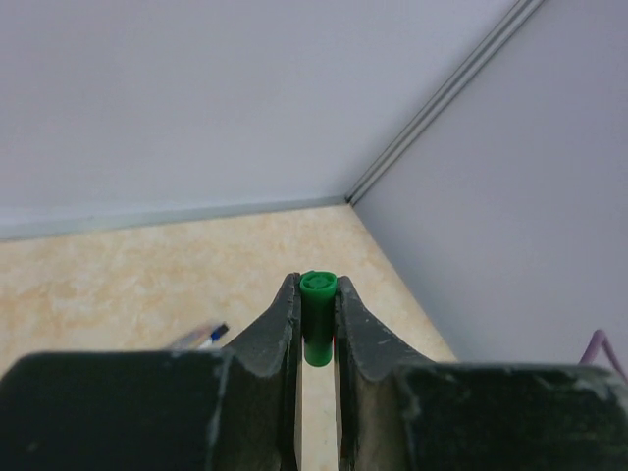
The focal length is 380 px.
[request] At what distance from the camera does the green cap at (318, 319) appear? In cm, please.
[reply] 12.5 cm from the camera.
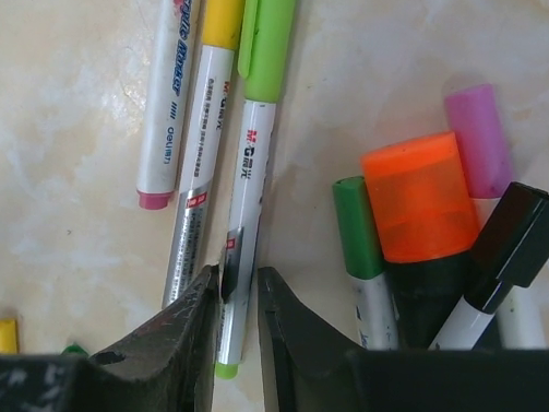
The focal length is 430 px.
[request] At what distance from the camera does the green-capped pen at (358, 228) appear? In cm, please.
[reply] 13.1 cm from the camera.
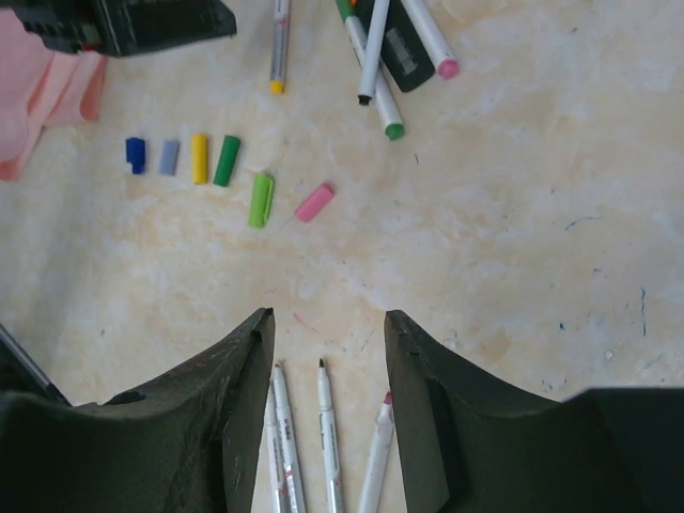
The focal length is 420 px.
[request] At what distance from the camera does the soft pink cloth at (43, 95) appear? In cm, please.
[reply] 47.1 cm from the camera.
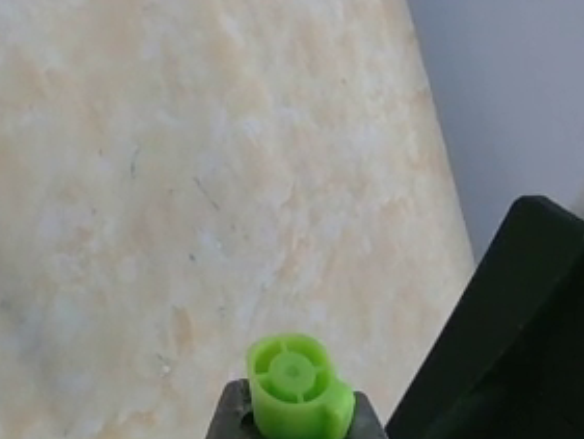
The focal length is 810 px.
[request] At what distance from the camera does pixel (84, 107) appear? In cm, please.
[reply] 37.9 cm from the camera.
